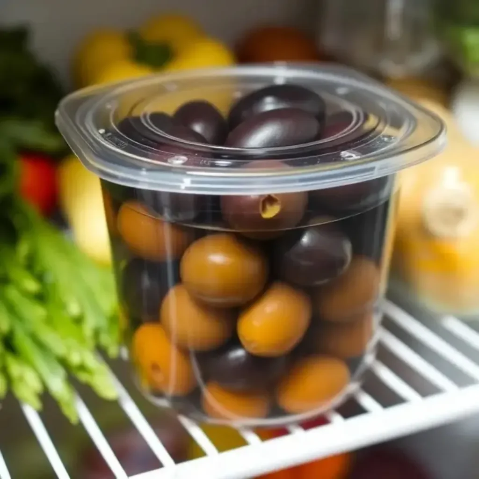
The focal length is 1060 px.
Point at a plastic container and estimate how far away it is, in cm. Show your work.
Pixel: (250, 231)
Opposite edges: (246, 67), (255, 423)
Size in the image = sqrt((255 - 246)^2 + (423 - 67)^2) = 356 px
Real size: about 10.8 cm
Distance from the camera = focal length * real size / size in the image = 1060 * 10.8 / 356 = 32.2 cm
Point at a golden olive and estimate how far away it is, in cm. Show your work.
Pixel: (223, 271)
Opposite edges: (180, 265), (267, 275)
Size in the image = sqrt((267 - 180)^2 + (275 - 265)^2) = 88 px
Real size: about 2.6 cm
Distance from the camera = focal length * real size / size in the image = 1060 * 2.6 / 88 = 31.3 cm
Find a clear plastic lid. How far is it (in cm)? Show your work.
Pixel: (206, 167)
Opposite edges: (62, 133), (444, 133)
Size in the image = 444 - 62 = 382 px
Real size: about 11.7 cm
Distance from the camera = focal length * real size / size in the image = 1060 * 11.7 / 382 = 32.5 cm
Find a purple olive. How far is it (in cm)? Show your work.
Pixel: (277, 102)
Opposite edges: (232, 108), (322, 98)
Size in the image = sqrt((322 - 232)^2 + (108 - 98)^2) = 91 px
Real size: about 2.9 cm
Distance from the camera = focal length * real size / size in the image = 1060 * 2.9 / 91 = 33.8 cm
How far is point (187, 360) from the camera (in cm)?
32.7
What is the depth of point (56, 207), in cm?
43.5
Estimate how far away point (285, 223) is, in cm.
30.6
